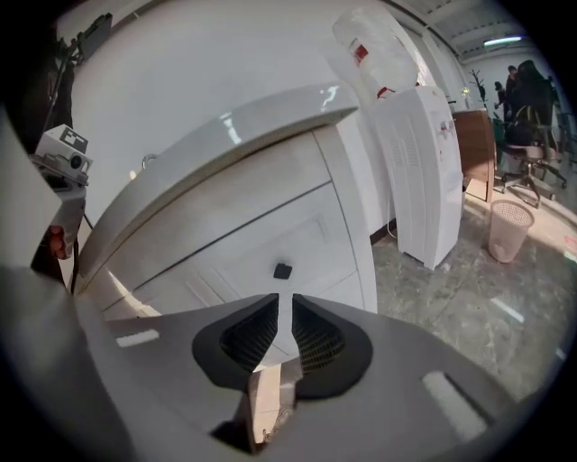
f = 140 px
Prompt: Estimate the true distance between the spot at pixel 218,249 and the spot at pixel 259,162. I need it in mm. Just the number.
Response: 157

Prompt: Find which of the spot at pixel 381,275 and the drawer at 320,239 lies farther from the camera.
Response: spot at pixel 381,275

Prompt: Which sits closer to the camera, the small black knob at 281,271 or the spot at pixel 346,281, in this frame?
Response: small black knob at 281,271

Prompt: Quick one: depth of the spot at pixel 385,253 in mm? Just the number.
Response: 804

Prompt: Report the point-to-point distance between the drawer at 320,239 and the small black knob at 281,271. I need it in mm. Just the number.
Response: 96

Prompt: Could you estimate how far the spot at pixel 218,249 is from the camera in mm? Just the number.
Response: 218

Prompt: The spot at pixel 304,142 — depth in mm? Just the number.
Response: 200

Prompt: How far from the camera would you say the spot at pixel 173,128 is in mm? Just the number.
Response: 199

